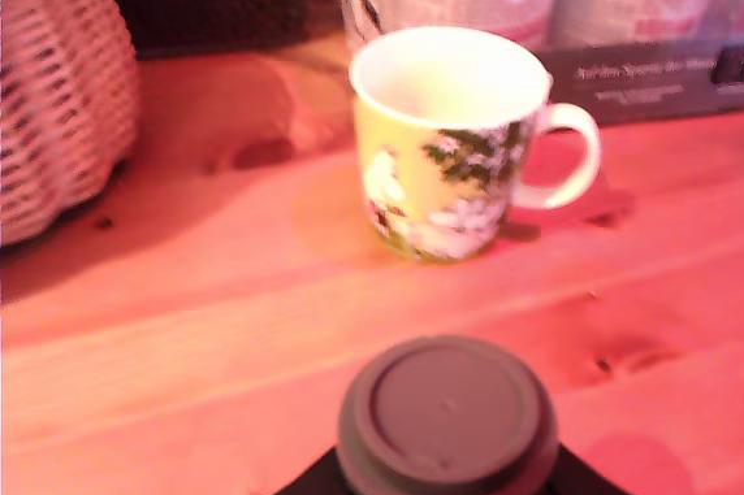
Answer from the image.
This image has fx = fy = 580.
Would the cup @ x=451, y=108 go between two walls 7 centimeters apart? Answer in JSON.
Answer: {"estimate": false}
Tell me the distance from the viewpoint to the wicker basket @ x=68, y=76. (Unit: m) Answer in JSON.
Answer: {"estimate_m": 0.245}
